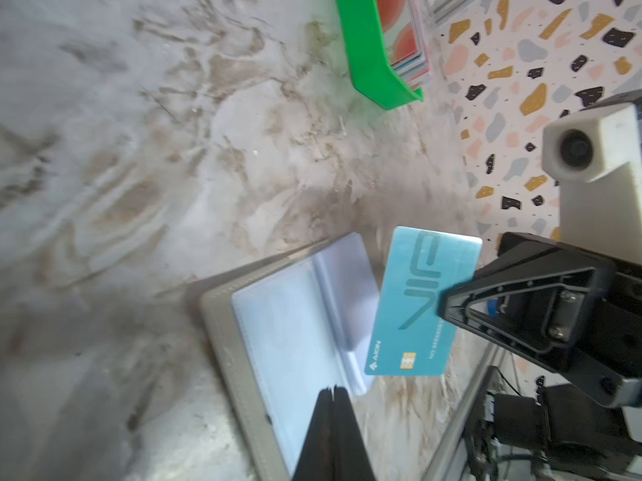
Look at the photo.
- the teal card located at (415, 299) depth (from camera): 150 mm
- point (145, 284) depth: 111 mm
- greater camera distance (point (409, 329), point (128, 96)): point (409, 329)
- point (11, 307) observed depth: 85 mm
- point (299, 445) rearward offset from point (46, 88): 37 mm
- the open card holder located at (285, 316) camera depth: 146 mm
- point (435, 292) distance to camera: 151 mm
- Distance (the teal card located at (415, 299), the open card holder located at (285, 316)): 73 mm
